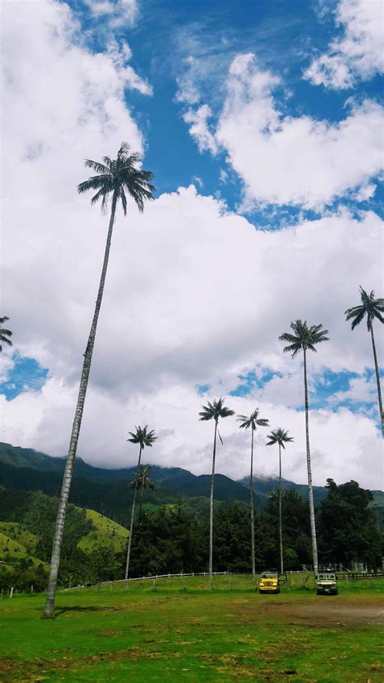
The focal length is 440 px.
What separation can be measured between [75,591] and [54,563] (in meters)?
32.1

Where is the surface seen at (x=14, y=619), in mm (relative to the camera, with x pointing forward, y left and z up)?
(24891, 10085, -15736)

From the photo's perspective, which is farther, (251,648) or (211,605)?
(211,605)

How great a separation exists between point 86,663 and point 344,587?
41.3 meters

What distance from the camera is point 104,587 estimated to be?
2478 inches

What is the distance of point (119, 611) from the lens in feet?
95.9

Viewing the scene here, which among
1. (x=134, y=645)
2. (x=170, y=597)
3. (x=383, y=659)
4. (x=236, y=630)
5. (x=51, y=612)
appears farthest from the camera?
(x=170, y=597)

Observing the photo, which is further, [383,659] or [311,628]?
[311,628]

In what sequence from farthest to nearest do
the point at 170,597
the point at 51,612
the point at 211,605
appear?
the point at 170,597
the point at 211,605
the point at 51,612

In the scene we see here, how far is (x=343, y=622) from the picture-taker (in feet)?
73.4

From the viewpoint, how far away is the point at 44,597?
151ft

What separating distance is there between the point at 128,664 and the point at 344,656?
673 cm

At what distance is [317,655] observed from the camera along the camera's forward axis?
551 inches

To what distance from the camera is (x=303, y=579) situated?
207ft

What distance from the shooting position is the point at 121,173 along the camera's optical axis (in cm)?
3612

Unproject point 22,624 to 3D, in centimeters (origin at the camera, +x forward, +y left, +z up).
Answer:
(2262, 875, -1455)

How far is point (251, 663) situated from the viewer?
13.0 metres

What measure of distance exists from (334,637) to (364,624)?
5.32 metres

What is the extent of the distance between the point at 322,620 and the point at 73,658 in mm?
14619

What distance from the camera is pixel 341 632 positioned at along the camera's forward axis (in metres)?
19.0

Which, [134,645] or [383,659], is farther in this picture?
[134,645]

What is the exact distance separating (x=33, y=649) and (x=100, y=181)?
31.8m

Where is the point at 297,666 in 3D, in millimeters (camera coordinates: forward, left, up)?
(12648, -3047, -9351)
